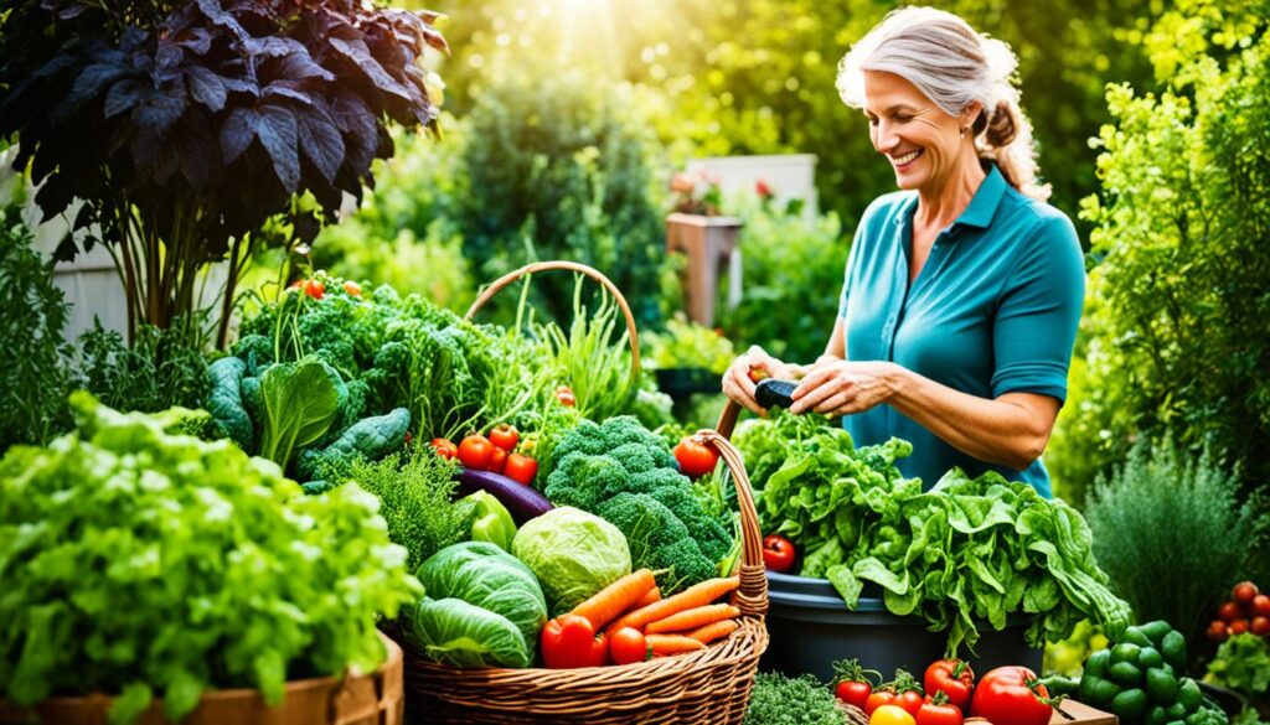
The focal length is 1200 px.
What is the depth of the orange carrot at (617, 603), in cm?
244.1
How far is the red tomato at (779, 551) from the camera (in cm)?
303.7
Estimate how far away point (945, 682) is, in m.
2.879
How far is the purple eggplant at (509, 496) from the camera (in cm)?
278.3
